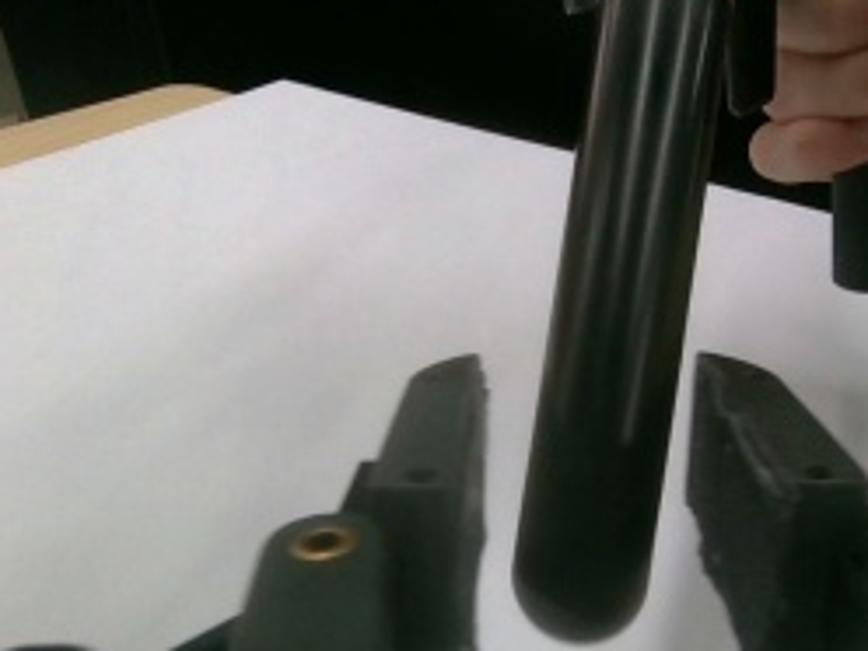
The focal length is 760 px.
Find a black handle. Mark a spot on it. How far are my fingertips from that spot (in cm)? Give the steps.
Where the fingertips would meet: pixel (580, 421), depth ≈ 11.4 cm
Black handle: pixel (593, 481), depth ≈ 7.8 cm
Forward = object depth - fingertip depth = 7.8 - 11.4 = -3.6 cm
Right of the fingertips ≈ -0.2 cm
Down from the fingertips ≈ 0.4 cm
Distance = sqrt(forward^2 + right^2 + down^2) = sqrt((-3.6)^2 + (-0.2)^2 + 0.4^2) = 3.6 cm
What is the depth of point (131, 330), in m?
0.298
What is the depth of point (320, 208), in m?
0.412
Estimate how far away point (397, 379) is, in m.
0.294
